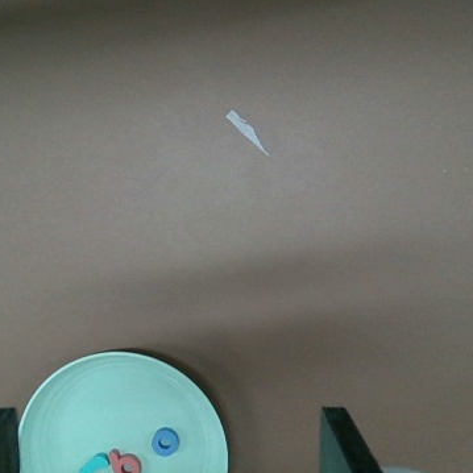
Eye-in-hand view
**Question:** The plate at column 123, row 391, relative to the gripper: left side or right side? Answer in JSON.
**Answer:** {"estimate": "left"}

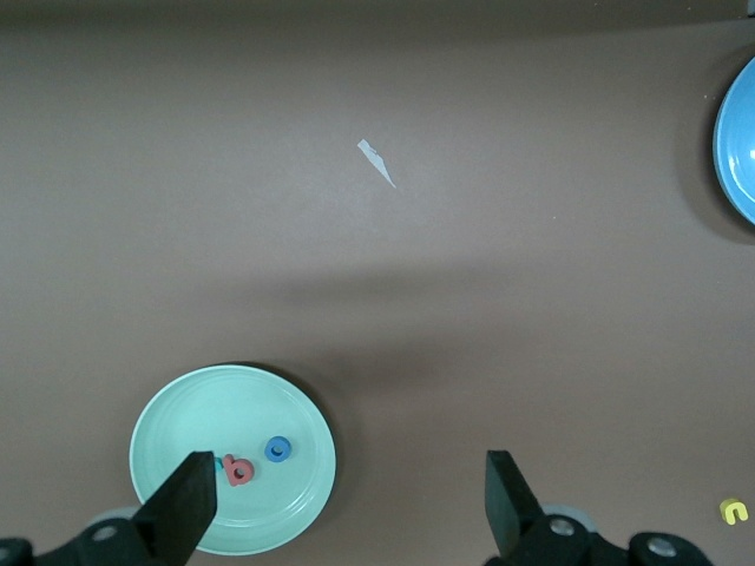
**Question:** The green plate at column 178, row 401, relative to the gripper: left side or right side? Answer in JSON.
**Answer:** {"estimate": "left"}

